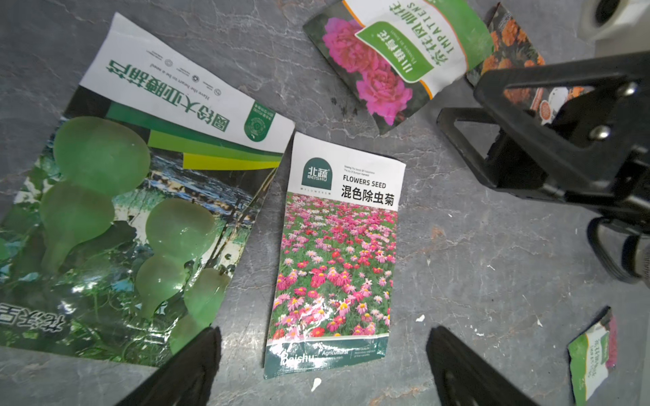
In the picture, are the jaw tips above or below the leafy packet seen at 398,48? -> In the picture, the jaw tips are below the leafy packet seen at 398,48.
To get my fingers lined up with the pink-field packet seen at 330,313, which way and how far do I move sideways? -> Lining my fingers up with the pink-field packet seen at 330,313 takes a sideways move of 0.6 cm right.
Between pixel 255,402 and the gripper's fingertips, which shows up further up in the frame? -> In the frame, the gripper's fingertips appear further up.
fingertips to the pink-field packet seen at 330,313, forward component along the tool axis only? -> The approach depth from the fingertips to the pink-field packet seen at 330,313 is about 6.8 cm.
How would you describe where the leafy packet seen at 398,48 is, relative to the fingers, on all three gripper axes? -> The TCP reaches the leafy packet seen at 398,48 after a tool-frame translation of 6.1 cm right, 11.1 cm up and 15.6 cm forward.
